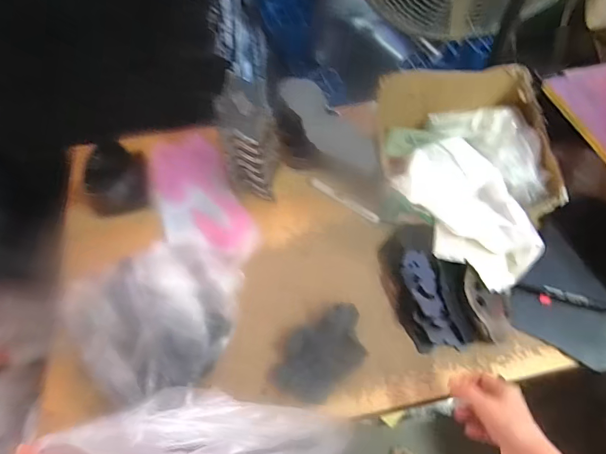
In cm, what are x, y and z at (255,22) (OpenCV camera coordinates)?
(-18.5, -81.4, 164.0)

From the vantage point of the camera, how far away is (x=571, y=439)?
1289 mm

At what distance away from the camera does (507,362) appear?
59.9 cm

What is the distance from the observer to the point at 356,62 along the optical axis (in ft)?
4.769

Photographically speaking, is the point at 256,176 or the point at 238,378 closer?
the point at 238,378

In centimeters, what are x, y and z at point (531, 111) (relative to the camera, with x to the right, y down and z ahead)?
(43.2, -21.9, 75.4)

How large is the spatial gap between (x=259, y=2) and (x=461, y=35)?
2.690 feet

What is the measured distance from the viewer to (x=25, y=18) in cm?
112.9

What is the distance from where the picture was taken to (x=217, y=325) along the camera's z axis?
0.586m

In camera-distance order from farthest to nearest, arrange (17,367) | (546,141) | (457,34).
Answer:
(457,34) → (17,367) → (546,141)

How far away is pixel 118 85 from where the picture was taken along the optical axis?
126.1cm

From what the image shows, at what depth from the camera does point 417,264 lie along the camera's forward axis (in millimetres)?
656

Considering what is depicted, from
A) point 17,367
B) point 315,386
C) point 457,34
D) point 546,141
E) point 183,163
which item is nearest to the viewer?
point 315,386

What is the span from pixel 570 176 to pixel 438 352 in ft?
1.448

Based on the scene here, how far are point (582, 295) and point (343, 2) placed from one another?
1.156 meters

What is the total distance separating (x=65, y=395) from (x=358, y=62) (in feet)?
4.272

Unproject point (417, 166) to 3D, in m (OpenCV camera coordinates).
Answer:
(0.210, -0.111, 0.742)

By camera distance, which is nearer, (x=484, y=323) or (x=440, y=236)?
(x=484, y=323)

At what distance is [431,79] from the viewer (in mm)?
731

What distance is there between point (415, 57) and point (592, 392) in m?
1.187

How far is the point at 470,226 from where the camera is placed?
664 mm

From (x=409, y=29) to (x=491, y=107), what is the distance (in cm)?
75.0

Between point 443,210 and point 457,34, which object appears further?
point 457,34
